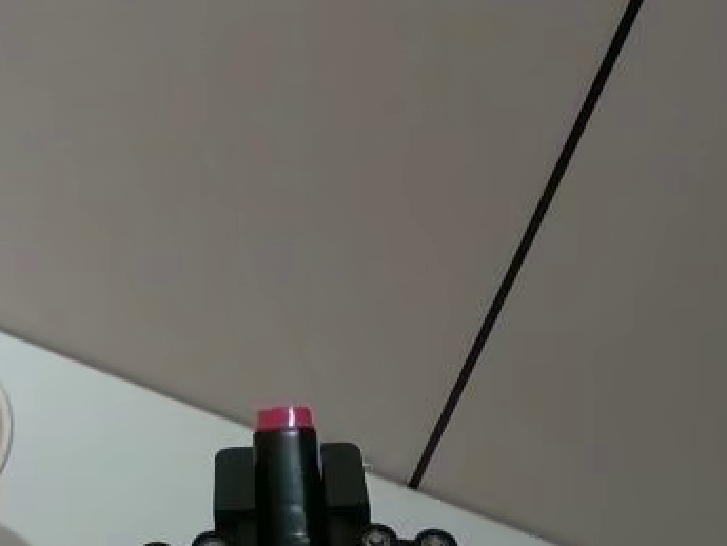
Prompt: depth from camera for the point at (x=612, y=268)
(Unit: mm)
Response: The camera is 325 mm from the point at (x=612, y=268).

Prompt: Please identify which of the point at (x=715, y=20) and the point at (x=454, y=245) is nearest the camera.
Response: It looks like the point at (x=715, y=20) is nearer.

Prompt: Can you measure the point at (x=53, y=431) to the point at (x=715, y=20) in mm?
Response: Just about 316 mm.

Prompt: I'd like to know the distance between the point at (x=108, y=184) and the point at (x=612, y=268). (Unit: mm)
Response: Approximately 210 mm.

Prompt: How far does the camera sit from the point at (x=108, y=184) in mm?
Response: Depth: 353 mm.

Prompt: Judging from the image, how far is the point at (x=454, y=245) from the point at (x=536, y=142) in mm?
Response: Somewhere around 53 mm.

Prompt: Order the point at (x=53, y=431) and the point at (x=536, y=142) by distance to the camera: which is closest?
Response: That's the point at (x=536, y=142).

